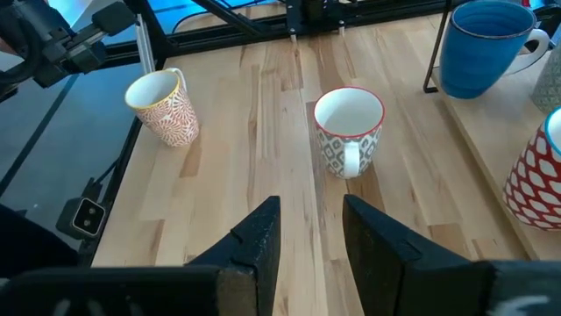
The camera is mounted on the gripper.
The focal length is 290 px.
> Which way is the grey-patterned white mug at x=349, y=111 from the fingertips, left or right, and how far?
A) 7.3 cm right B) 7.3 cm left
A
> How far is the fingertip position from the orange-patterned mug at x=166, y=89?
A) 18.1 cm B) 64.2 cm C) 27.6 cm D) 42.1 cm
D
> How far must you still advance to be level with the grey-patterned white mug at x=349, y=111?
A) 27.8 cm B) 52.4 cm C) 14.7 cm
A
